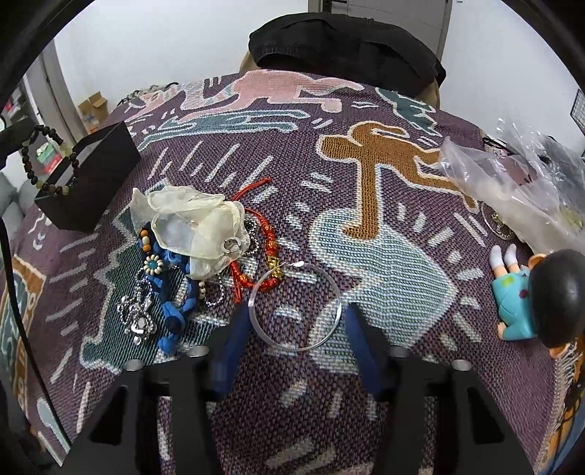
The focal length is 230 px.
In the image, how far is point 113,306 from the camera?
0.403 ft

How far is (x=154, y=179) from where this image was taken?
191 millimetres

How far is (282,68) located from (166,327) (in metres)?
0.578

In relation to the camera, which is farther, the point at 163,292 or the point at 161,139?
the point at 161,139

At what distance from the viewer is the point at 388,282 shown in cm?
13.5

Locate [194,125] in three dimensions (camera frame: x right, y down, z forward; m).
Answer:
(-0.138, -0.172, 0.248)

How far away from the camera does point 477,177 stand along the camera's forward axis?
14.0 centimetres

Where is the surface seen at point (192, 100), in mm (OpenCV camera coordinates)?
(-187, -273, 308)

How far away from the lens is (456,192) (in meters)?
0.180

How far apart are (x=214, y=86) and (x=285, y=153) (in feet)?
0.881

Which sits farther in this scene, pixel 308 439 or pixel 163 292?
pixel 163 292

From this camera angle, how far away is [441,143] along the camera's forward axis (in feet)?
0.750

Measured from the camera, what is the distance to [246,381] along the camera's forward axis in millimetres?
105

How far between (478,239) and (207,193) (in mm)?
241

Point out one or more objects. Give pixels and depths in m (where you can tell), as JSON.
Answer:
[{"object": "thin silver bangle", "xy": [296, 303]}, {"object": "box", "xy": [91, 171]}, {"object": "patterned purple cloth", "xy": [384, 227], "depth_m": 0.157}, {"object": "crumpled plastic bag", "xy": [512, 179]}]

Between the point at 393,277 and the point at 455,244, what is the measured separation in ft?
0.231

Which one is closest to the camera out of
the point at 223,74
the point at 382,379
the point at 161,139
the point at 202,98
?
the point at 382,379

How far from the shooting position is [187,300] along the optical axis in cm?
11.8
